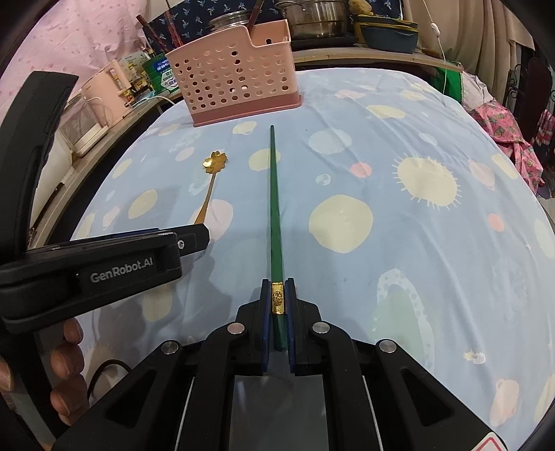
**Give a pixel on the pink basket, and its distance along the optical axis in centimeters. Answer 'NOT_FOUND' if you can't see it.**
[236, 73], 23.8cm

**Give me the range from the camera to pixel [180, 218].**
About 18.8cm.

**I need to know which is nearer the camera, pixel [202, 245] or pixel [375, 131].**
Pixel [202, 245].

